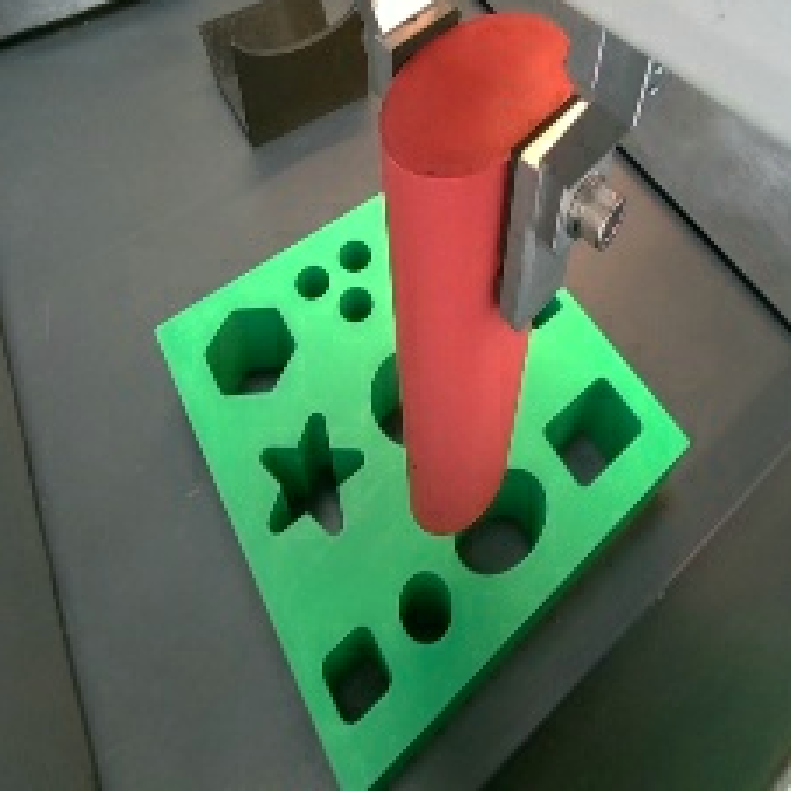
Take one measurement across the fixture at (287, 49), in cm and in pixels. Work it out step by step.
Physical size ≈ 11.1 cm
Edges: (269, 1), (313, 115)
Size in the image = sqrt((313 - 269)^2 + (115 - 1)^2) = 122 px
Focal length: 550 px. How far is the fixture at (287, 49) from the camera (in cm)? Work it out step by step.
Distance = focal length * physical size / size in the image = 550 * 11.1 / 122 = 50.0 cm
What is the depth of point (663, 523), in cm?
34.4
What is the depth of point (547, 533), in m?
0.29
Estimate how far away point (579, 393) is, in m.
0.33
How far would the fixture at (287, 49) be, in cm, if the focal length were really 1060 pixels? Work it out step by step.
Distance = focal length * physical size / size in the image = 1060 * 11.1 / 122 = 96.4 cm
